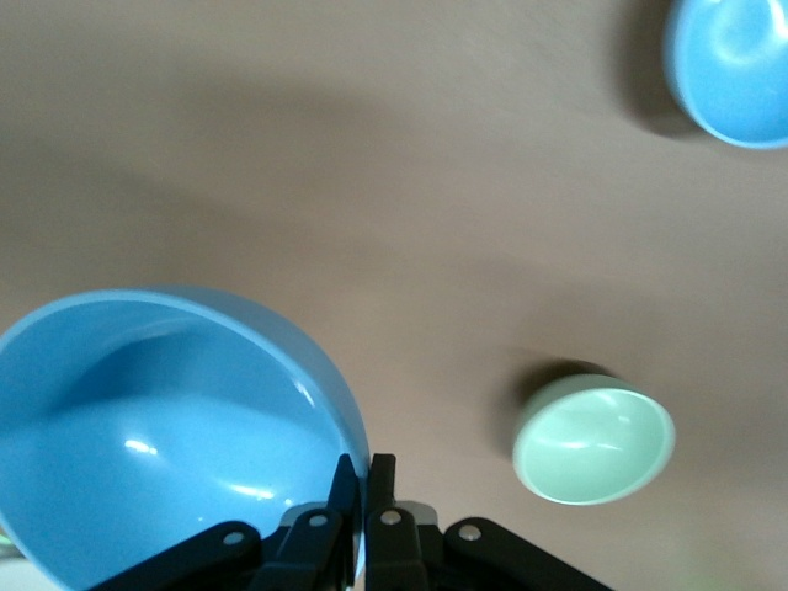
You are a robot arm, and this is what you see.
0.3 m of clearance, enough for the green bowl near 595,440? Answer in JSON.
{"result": true}
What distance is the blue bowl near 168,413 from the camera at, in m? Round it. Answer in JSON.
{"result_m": 0.19}
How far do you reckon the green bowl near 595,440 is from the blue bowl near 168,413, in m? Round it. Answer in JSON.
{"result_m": 0.39}
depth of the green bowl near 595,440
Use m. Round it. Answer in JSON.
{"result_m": 0.45}
